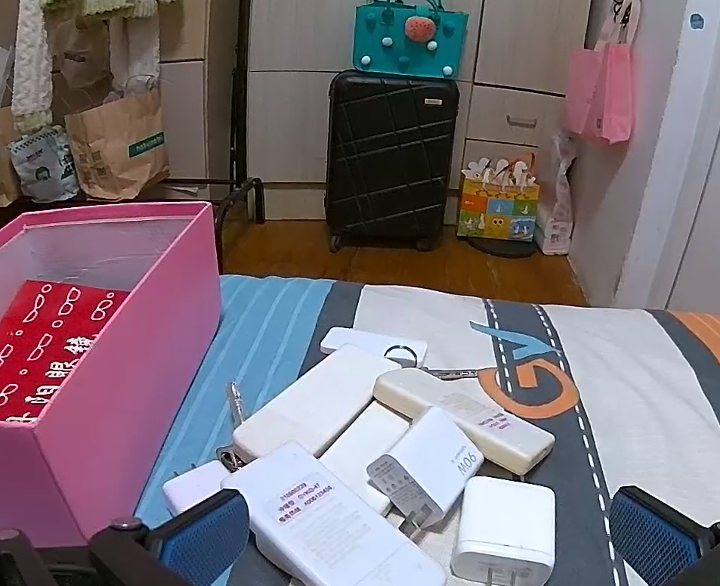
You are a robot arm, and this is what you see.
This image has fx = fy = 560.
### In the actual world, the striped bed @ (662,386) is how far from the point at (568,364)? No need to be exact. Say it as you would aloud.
Eight centimetres

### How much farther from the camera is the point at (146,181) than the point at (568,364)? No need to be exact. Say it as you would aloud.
One hundred fourteen centimetres

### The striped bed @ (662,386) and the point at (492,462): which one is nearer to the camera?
The point at (492,462)

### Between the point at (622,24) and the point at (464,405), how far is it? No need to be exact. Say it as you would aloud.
One hundred thirty-five centimetres

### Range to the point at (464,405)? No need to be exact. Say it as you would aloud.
Thirty-six centimetres

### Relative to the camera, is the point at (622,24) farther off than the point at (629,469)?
Yes

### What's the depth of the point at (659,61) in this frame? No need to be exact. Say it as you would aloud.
One hundred ten centimetres

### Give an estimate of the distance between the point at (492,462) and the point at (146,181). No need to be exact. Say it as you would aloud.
One hundred fifty-one centimetres

